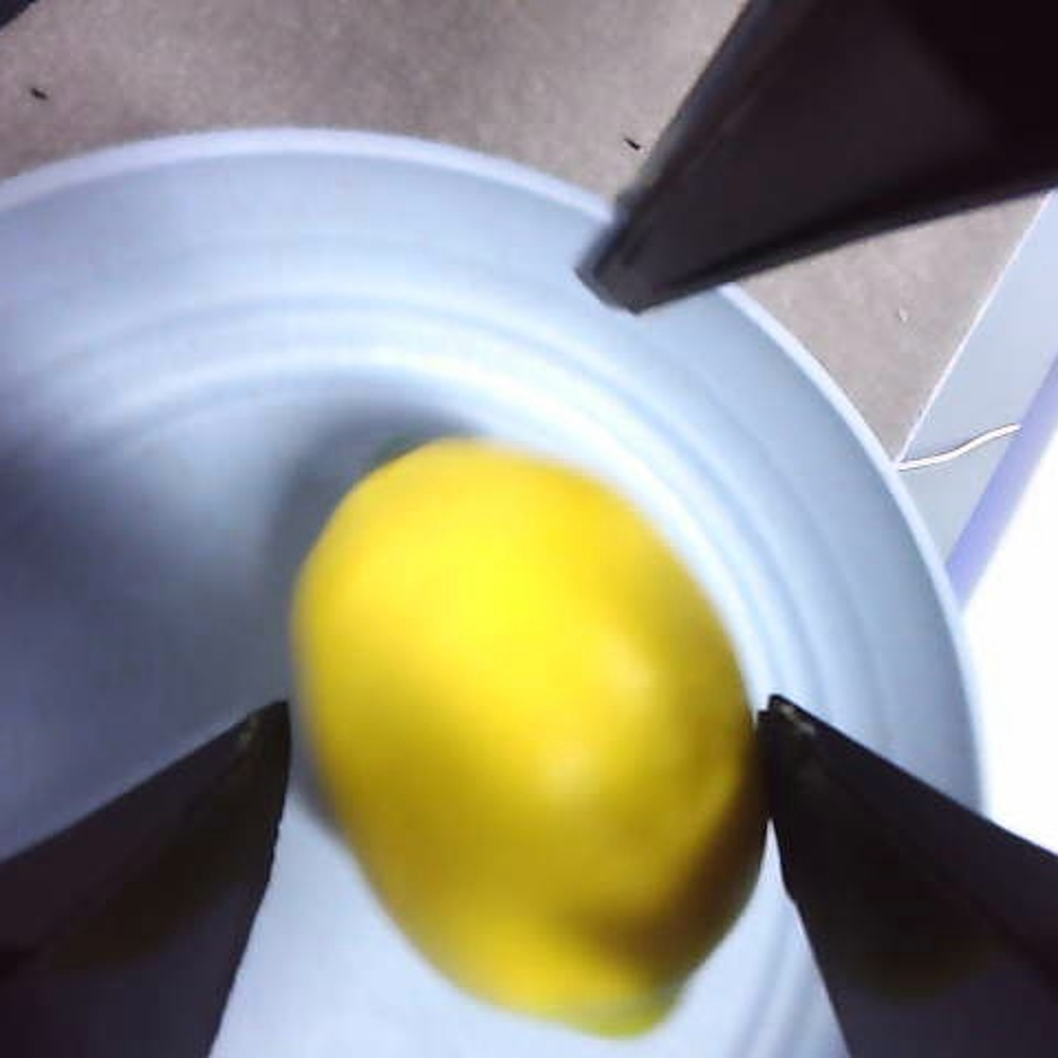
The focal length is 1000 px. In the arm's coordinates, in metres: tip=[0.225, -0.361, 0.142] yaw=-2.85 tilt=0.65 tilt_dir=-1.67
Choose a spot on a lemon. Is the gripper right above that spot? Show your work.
Lemon: at (525, 726)
Going straight down, the gripper lands at: (527, 732)
Error right in the image ≈ -0.005 m
Error up in the image ≈ 0.000 m
Image right, in the arm's axes = (cos(yaw), sin(yaw)) = (cos(-2.85), sin(-2.85)) = (-0.958, -0.287)
Image up, in the arm's axes = (-sin(yaw), cos(yaw)) = (0.287, -0.958)
Move = error right × image right + error up × image up = -0.005 × (-0.958, -0.287) + 0.000 × (0.287, -0.958) = (0.005, 0.001) m
Target = tip + move = (0.225, -0.361) + (0.005, 0.001) = (0.230, -0.360) m
Length of the move = √(0.005² + 0.001²) = 0.005 m
Lined up (within 0.02 m)? 0.005 < 0.02, so yes
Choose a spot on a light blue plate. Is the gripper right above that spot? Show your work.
Light blue plate: at (29, 444)
Going straight down, the gripper lands at: (527, 732)
Error right in the image ≈ -0.079 m
Error up in the image ≈ 0.057 m
Image right, in the arm's axes = (cos(yaw), sin(yaw)) = (cos(-2.85), sin(-2.85)) = (-0.958, -0.287)
Image up, in the arm's axes = (-sin(yaw), cos(yaw)) = (0.287, -0.958)
Move = error right × image right + error up × image up = -0.079 × (-0.958, -0.287) + 0.057 × (0.287, -0.958) = (0.092, -0.032) m
Target = tip + move = (0.225, -0.361) + (0.092, -0.032) = (0.317, -0.393) m
Length of the move = √(0.092² + (-0.032)²) = 0.097 m
Lined up (within 0.02 m)? 0.097 ≥ 0.02, so no
